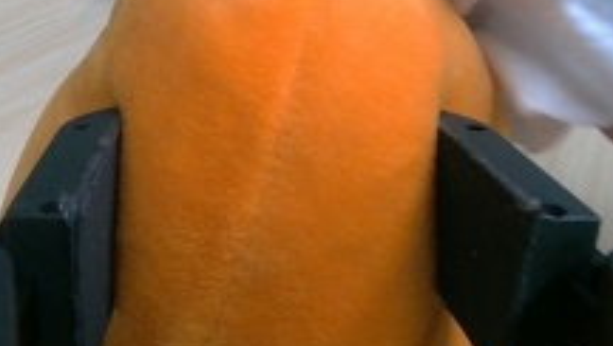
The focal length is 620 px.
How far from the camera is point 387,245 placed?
0.288 feet

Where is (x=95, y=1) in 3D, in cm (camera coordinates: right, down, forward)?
(-11.5, -9.3, 31.6)

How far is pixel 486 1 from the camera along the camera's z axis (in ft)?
0.39

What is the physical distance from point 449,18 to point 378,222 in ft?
0.14

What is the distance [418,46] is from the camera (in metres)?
0.09

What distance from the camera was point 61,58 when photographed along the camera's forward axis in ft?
0.89

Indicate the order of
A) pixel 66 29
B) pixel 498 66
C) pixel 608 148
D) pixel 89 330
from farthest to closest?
pixel 608 148
pixel 66 29
pixel 498 66
pixel 89 330

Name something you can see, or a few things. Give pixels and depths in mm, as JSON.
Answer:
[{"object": "fuzzy orange plush", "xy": [282, 185], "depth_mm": 83}]

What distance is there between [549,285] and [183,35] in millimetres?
55

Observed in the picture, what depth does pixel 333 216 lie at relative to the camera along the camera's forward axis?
8.5 centimetres

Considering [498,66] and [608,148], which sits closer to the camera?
[498,66]

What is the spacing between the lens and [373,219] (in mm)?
87

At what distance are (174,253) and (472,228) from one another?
39 mm

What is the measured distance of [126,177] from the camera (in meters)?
0.09

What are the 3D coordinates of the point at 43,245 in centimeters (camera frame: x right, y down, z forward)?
(-2.9, 0.8, 6.5)

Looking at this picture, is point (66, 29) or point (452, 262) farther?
point (66, 29)

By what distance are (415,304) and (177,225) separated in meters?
0.04

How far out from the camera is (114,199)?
8.5 cm
